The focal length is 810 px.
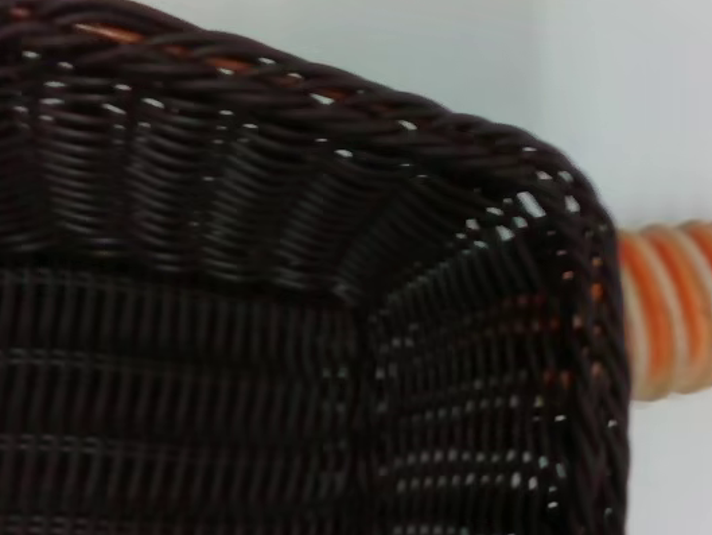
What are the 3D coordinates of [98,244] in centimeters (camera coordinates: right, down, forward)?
(-8.5, -0.8, 27.3)

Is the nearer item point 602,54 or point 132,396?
point 132,396

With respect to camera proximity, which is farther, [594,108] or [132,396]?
[594,108]

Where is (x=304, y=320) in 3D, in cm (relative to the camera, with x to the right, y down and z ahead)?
(-1.9, 1.9, 29.8)

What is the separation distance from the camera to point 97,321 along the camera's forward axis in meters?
0.278

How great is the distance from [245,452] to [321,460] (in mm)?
27

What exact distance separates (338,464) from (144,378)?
74 millimetres

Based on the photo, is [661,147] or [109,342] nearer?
[109,342]

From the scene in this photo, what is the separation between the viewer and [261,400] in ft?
0.943

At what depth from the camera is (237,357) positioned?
28.8 cm

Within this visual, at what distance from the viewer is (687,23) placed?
37.4cm

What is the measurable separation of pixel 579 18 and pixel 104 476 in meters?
0.266

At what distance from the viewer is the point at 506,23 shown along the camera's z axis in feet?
1.132

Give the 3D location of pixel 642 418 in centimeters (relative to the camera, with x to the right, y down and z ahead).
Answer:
(11.5, 6.0, 32.4)

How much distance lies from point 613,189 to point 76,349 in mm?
220

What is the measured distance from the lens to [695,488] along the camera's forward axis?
0.325 m

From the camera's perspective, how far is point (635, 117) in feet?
1.158

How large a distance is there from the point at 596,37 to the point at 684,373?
15.5 cm

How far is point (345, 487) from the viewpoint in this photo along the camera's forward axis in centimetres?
28.9

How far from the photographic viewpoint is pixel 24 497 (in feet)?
0.848

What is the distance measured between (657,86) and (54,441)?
28.3 centimetres
